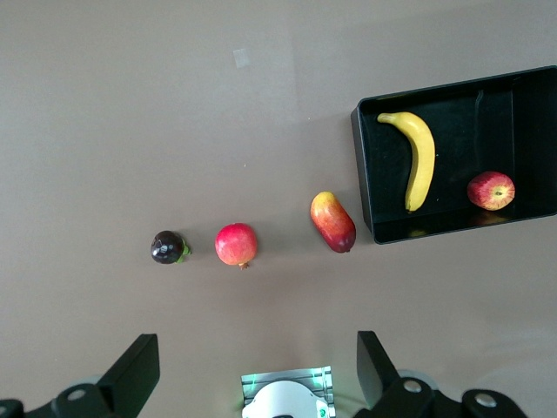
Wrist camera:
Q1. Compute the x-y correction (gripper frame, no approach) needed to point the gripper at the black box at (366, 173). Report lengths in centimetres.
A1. 15.0 centimetres right; 9.2 centimetres up.

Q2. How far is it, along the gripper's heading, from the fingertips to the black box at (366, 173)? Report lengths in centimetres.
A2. About 39.9 centimetres.

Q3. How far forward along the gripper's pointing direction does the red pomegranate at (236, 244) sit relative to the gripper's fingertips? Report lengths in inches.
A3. About 17.3 inches.

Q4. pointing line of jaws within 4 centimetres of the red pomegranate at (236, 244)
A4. No.

